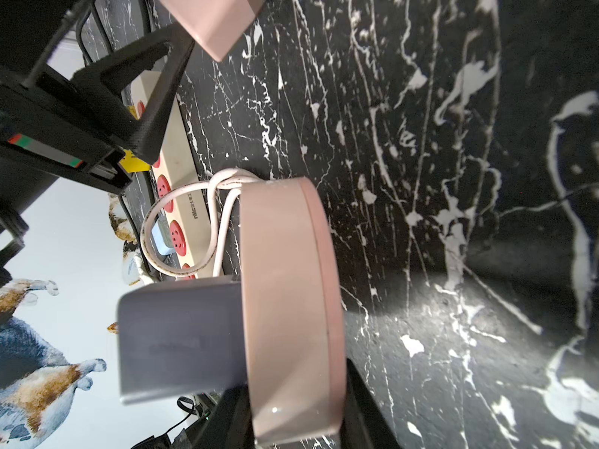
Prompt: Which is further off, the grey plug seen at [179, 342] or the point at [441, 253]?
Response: point at [441, 253]

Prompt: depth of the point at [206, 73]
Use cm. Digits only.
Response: 20.1

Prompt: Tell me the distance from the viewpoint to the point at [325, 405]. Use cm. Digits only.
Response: 6.7

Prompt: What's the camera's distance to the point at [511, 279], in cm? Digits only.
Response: 9.1

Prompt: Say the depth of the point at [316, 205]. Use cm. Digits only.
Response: 7.9

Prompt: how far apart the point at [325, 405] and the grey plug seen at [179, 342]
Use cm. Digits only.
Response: 4.3

